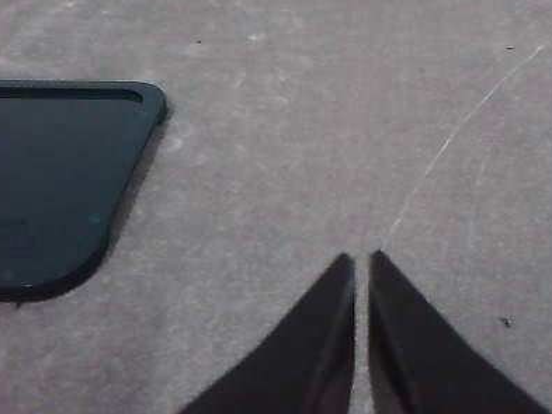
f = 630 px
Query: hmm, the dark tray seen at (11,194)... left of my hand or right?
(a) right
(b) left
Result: b
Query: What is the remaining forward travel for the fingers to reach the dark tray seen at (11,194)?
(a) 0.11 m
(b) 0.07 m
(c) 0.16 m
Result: c
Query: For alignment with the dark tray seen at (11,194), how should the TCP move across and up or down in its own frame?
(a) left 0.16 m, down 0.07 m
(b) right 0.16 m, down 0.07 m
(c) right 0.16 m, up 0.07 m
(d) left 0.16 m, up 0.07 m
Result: a
